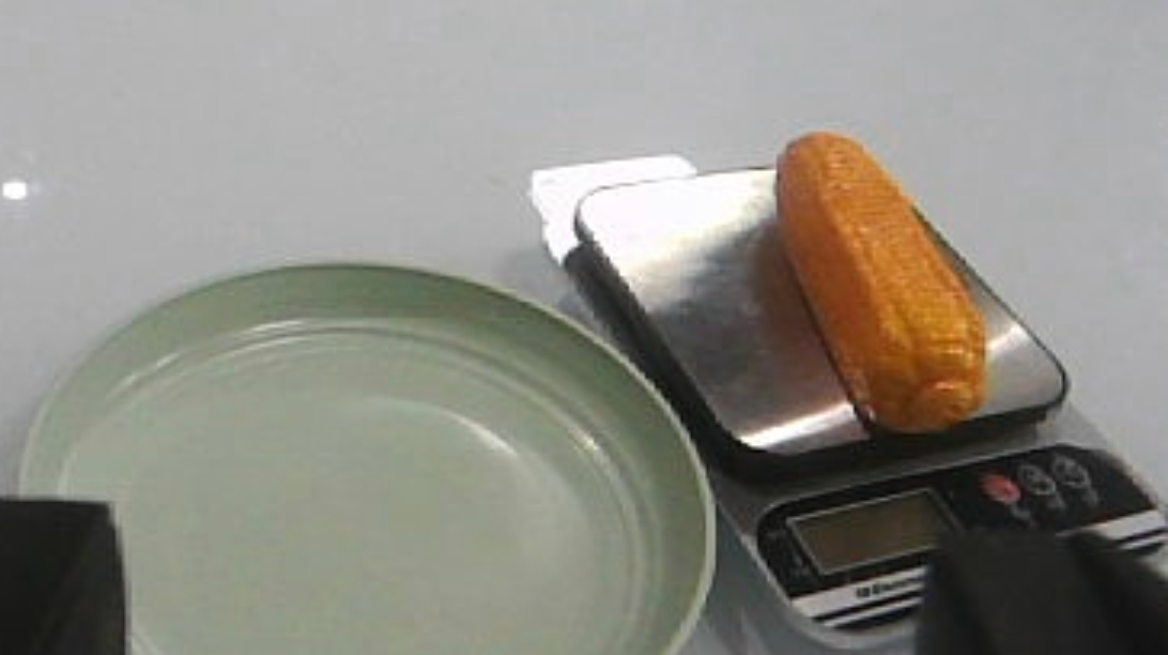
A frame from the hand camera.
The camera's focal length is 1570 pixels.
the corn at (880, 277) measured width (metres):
0.05
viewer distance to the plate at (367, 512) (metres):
0.47
